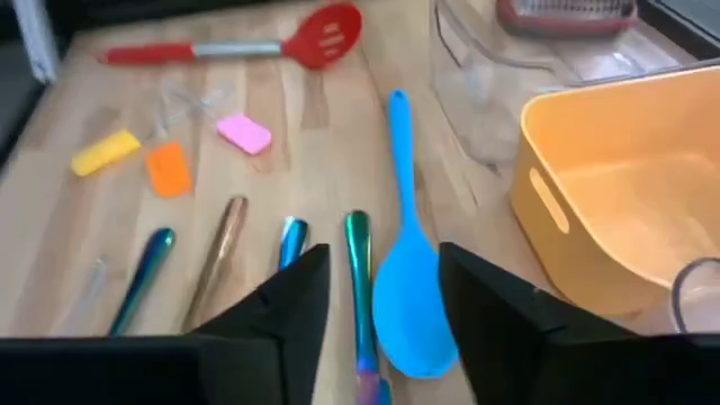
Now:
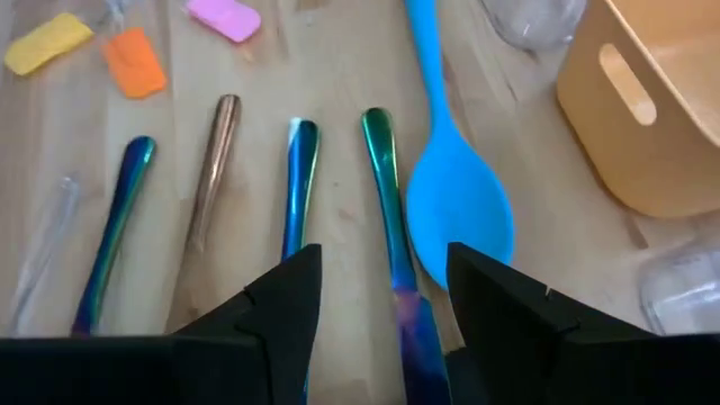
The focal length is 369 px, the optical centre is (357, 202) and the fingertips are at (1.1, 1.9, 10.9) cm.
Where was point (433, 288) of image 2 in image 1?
[393, 372]
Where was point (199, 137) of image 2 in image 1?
[210, 231]
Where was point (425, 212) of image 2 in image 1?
[389, 303]
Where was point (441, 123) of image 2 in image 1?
[408, 225]
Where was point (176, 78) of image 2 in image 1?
[199, 181]
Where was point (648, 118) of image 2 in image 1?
[565, 228]
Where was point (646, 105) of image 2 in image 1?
[562, 217]
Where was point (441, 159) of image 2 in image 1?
[406, 256]
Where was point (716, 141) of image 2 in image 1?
[606, 250]
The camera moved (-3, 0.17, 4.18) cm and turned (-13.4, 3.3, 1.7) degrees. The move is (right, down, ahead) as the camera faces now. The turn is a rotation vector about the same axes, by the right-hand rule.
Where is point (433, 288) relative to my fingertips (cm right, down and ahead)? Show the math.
In image 1: (393, 372)
Lens distortion: small
Corrected for the turn = (393, 372) rotated by (13.4, -3.3, -1.7) degrees = (373, 275)
Parallax in x = 373 - 433 = -60 px
Pixels from centre = 373 - 357 = 16 px
Depth = (focal length · move right - pixels from centre · move ahead) / parallax = (369 · (-3) - 16 · 4.18) / (-60) = (-1107 - 66.88) / (-60) = -1173.88 / (-60) = 19.6 cm
Right of the camera = (x - centre x) · depth / focal length = (433 - 357) · 19.6 / 369 = 4.0 cm
Down from the camera = (y - centre y) · depth / focal length = (288 - 202) · 19.6 / 369 = 4.6 cm
Offset = (right, down, depth) - fingertips = (4.0, 4.6, 19.6) - (1.1, 1.9, 10.9) = (2.9, 2.7, 8.7) cm
Between the fingers? no
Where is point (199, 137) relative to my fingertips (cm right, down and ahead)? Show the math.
In image 1: (210, 231)
Lens distortion: small
Corrected for the turn = (210, 231) rotated by (13.4, -3.3, -1.7) degrees = (183, 149)
Parallax in x = 183 - 199 = -16 px
Pixels from centre = 183 - 357 = -174 px
Depth = (focal length · move right - pixels from centre · move ahead) / parallax = (369 · (-3) - (-174) · 4.18) / (-16) = (-1107 - (-727.32)) / (-16) = -379.68 / (-16) = 23.7 cm
Right of the camera = (x - centre x) · depth / focal length = (199 - 357) · 23.7 / 369 = -10.1 cm
Down from the camera = (y - centre y) · depth / focal length = (137 - 202) · 23.7 / 369 = -4.2 cm
Offset = (right, down, depth) - fingertips = (-10.1, -4.2, 23.7) - (1.1, 1.9, 10.9) = (-11.2, -6.1, 12.8) cm
Between the fingers? no
